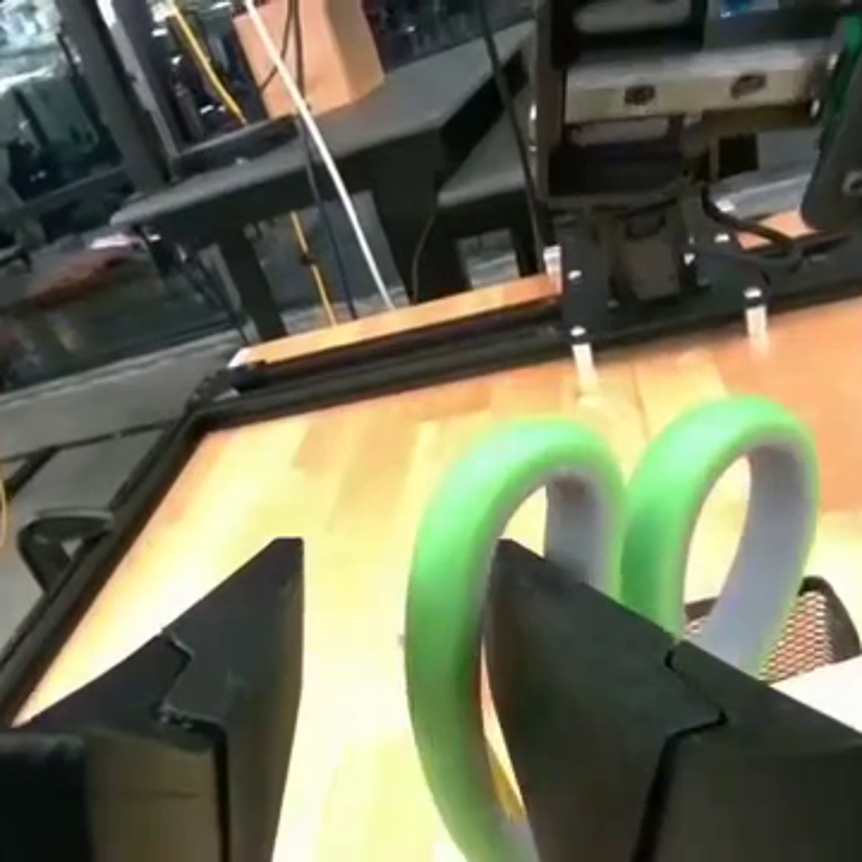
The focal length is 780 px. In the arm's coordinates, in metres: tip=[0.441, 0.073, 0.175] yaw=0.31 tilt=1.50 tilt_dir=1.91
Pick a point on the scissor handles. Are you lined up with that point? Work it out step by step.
Scissor handles: at (604, 563)
Going straight down, the gripper lands: below the picture
Offset right in the picture: about 0.027 m
Offset up in the picture: about -0.007 m (measured in the arm's xy plane; from this camera angle, the point appears above the landing spot)
Picture right, in the arm's axes = (cos(yaw), sin(yaw)) = (cos(0.31), sin(0.31)) = (0.952, 0.305)
Picture up, in the arm's axes = (-sin(yaw), cos(yaw)) = (-0.305, 0.952)
Move = offset right * picture right + offset up * picture up = 0.027 * (0.952, 0.305) + (-0.007) * (-0.305, 0.952) = (0.028, 0.002) m
Target = tip + move = (0.441, 0.073) + (0.028, 0.002) = (0.469, 0.075) m
Distance to move = sqrt(0.028^2 + 0.002^2) = 0.028 m
Lined up (within 0.02 m)? 0.028 >= 0.02, so no
